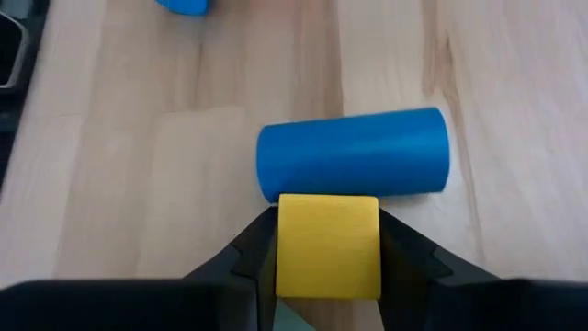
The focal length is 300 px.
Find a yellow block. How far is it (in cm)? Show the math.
Pixel: (328, 229)
Endpoints: (328, 298), (331, 195)
Size in the image = √((331 − 328)² + (298 − 195)²) = 103 px
True size ≈ 2.9 cm
Depth = focal length × true size / size in the image = 300 × 2.9 / 103 = 8.4 cm
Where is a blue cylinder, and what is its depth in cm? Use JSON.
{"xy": [354, 165], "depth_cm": 9.5}
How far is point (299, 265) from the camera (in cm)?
8.6
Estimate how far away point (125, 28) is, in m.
0.17
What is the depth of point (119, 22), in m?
0.18
